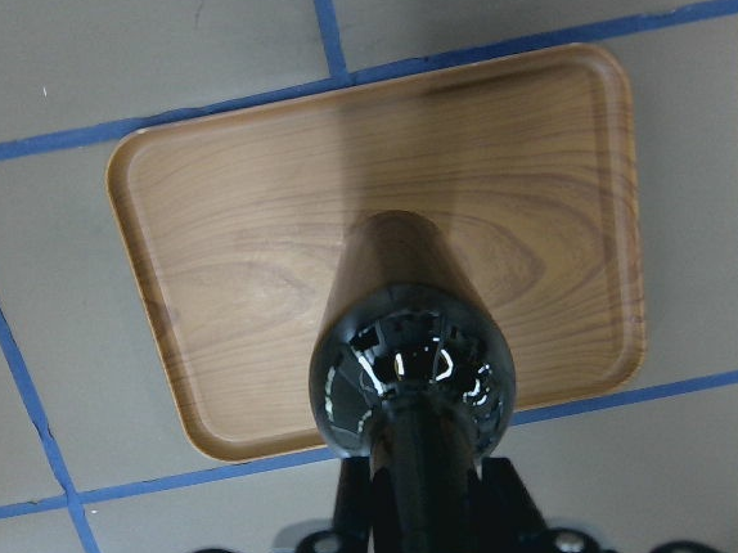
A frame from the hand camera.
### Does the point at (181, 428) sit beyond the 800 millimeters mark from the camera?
No.

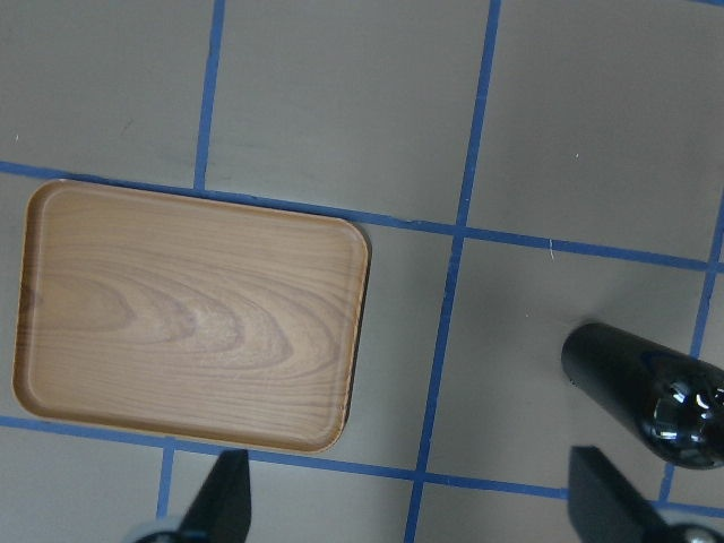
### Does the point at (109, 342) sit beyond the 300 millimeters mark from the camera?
Yes.

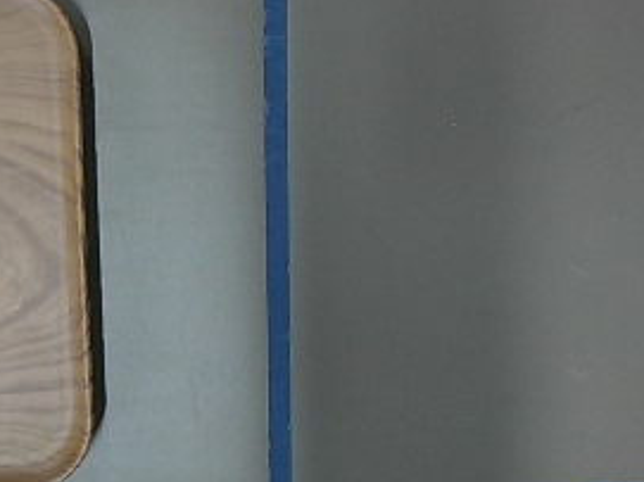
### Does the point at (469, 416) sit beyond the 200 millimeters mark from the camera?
Yes.

